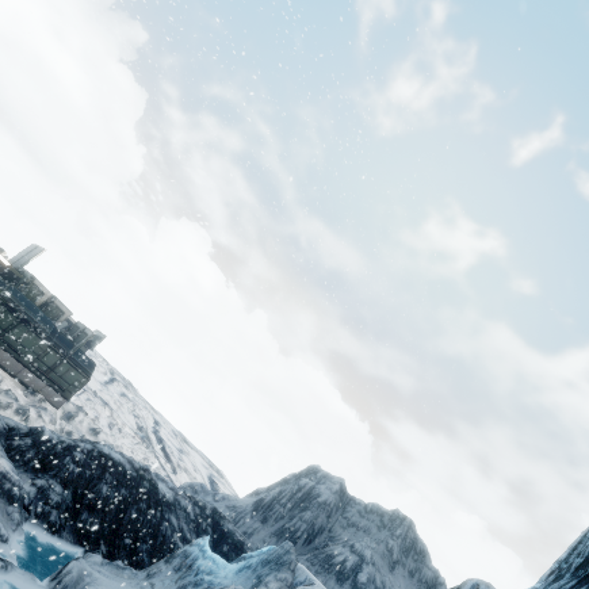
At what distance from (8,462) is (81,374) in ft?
52.0

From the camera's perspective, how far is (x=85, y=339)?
30515 millimetres

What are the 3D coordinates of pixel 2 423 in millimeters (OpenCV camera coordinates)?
(-11083, 4950, 17744)

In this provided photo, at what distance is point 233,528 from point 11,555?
1795cm

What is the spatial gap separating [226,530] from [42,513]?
1376cm

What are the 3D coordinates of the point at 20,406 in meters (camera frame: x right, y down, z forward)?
(-14.45, 6.04, 24.66)

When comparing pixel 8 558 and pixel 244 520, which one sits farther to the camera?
pixel 244 520

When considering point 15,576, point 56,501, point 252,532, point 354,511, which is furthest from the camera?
point 354,511

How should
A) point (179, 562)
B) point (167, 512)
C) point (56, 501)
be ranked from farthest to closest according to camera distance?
point (167, 512), point (56, 501), point (179, 562)

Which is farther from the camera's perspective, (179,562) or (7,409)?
(7,409)

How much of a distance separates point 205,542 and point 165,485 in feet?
34.7

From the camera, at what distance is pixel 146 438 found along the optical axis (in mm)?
47442

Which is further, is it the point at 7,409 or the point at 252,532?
the point at 252,532

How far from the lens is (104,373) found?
5439 cm

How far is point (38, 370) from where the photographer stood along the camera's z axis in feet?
94.2

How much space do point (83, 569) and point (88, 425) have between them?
21.8 meters

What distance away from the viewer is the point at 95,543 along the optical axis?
17242 mm

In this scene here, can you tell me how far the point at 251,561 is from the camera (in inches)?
593

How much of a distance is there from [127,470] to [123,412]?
29062 millimetres

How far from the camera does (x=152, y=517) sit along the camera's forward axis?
20965mm

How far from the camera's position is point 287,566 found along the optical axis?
14.3 meters

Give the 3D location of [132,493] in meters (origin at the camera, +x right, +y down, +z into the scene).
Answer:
(-7.22, 9.04, 20.47)

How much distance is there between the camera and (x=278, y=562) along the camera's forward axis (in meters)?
14.7
